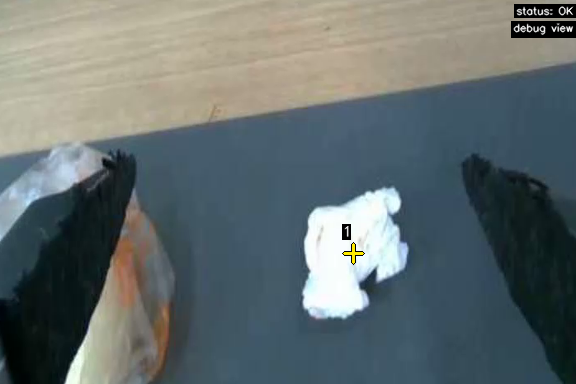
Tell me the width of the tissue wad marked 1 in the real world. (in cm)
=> It's about 4.9 cm across.
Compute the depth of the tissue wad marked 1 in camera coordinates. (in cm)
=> I'd say 18.9 cm.
